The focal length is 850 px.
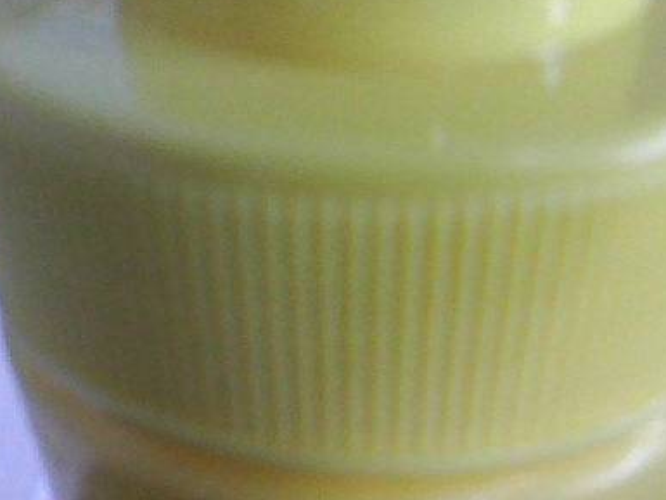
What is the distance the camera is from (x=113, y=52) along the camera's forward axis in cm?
7.5

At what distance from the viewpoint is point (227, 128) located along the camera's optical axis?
63mm

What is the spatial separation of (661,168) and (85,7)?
0.186 feet

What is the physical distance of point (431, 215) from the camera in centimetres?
6.0

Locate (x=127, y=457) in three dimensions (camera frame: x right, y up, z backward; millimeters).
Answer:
(-17, -17, -71)

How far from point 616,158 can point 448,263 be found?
21 mm

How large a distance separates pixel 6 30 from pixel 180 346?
3.6 cm

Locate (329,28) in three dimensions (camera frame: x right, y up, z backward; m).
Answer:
(0.000, 0.018, -0.072)

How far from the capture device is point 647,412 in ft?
0.588

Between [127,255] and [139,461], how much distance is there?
1.9cm

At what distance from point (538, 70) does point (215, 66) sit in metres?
0.028

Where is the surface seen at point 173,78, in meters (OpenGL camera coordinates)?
(-0.013, 0.014, -0.070)

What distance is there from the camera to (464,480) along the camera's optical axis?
0.068m

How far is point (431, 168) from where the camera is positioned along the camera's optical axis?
0.201 ft

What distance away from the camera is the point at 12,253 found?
0.072 meters

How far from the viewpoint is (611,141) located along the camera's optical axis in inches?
2.88

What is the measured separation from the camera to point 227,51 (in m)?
0.075

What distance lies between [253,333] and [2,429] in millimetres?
271
